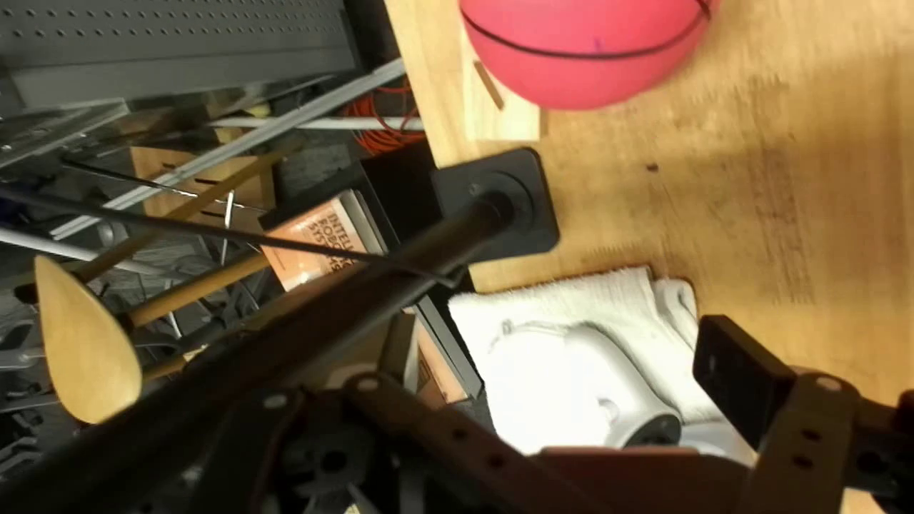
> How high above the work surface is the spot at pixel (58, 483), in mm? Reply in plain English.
Measured up from the work surface, the spot at pixel (58, 483) is at 288 millimetres.
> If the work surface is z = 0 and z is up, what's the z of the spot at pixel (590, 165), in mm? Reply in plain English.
Measured up from the work surface, the spot at pixel (590, 165) is at 0 millimetres.
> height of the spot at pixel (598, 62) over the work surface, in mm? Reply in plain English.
The spot at pixel (598, 62) is 100 millimetres above the work surface.
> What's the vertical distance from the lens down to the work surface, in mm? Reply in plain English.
The camera is 334 millimetres above the work surface.
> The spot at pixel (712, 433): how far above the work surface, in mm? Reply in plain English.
The spot at pixel (712, 433) is 18 millimetres above the work surface.
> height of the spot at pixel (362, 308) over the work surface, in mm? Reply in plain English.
Measured up from the work surface, the spot at pixel (362, 308) is at 168 millimetres.
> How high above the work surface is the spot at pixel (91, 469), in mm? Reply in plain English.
The spot at pixel (91, 469) is 281 millimetres above the work surface.
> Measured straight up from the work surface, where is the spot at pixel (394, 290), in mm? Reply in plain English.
The spot at pixel (394, 290) is 147 millimetres above the work surface.
